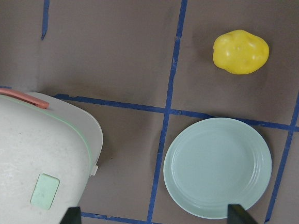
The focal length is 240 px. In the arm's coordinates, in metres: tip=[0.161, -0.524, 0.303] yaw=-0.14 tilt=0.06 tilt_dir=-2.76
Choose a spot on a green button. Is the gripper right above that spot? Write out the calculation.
Green button: at (44, 190)
Where the gripper would land: (149, 134)
Gap right in the image: about -0.130 m
Gap up in the image: about -0.038 m
Image right, in the arm's axes = (cos(yaw), sin(yaw)) = (cos(-0.14), sin(-0.14)) = (0.990, -0.140)
Image up, in the arm's axes = (-sin(yaw), cos(yaw)) = (0.140, 0.990)
Move = gap right * image right + gap up * image up = -0.130 * (0.990, -0.140) + (-0.038) * (0.140, 0.990) = (-0.134, -0.019) m
Target = tip + move = (0.161, -0.524) + (-0.134, -0.019) = (0.027, -0.543) m
Length of the move = sqrt((-0.134)^2 + (-0.019)^2) = 0.135 m
Lined up (within 0.02 m)? 0.135 >= 0.02, so no
